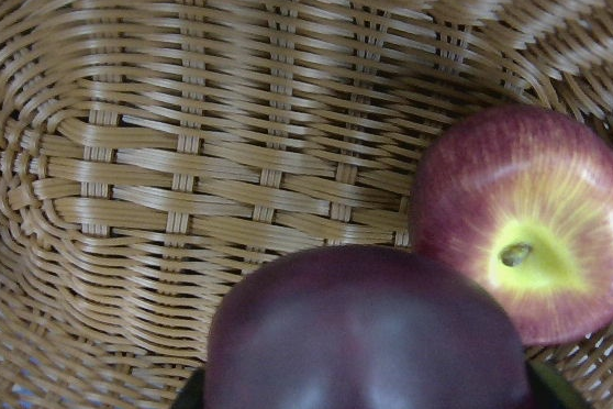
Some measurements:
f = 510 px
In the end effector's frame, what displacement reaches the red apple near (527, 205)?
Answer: 1.9in to the right, 2.2in up and 0.1in back
